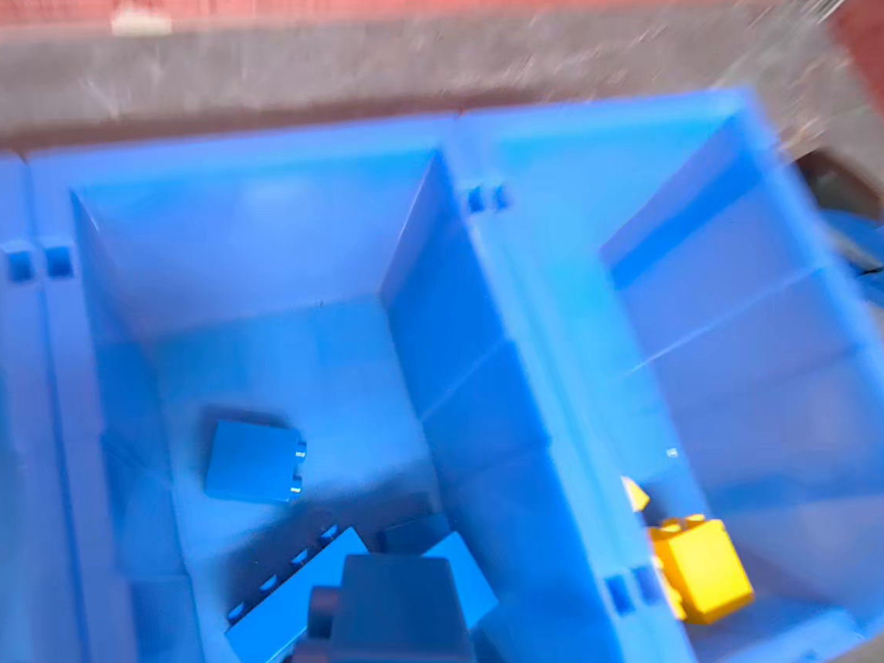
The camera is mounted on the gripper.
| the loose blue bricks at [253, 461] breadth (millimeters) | 42 |
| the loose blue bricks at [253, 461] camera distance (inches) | 9.5 |
